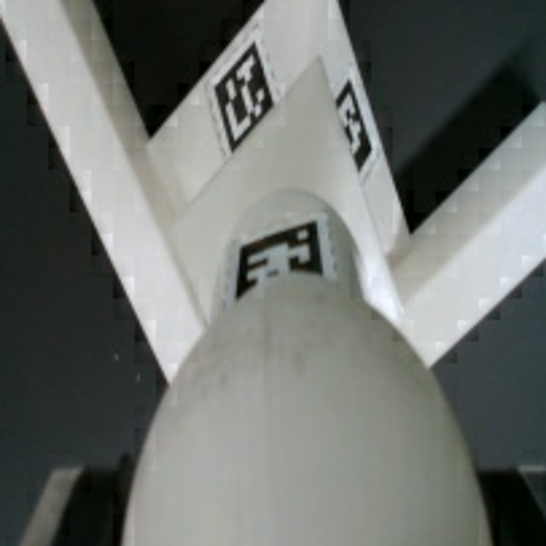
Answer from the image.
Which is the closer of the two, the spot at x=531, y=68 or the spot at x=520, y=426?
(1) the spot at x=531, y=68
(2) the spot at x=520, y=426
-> (1)
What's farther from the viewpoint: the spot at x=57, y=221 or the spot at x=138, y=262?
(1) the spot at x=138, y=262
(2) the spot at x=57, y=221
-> (2)
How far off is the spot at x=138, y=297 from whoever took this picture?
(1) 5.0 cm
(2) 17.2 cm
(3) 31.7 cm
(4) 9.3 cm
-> (2)
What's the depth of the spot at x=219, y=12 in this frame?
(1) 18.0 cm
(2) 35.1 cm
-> (1)
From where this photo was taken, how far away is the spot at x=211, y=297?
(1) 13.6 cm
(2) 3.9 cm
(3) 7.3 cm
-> (1)
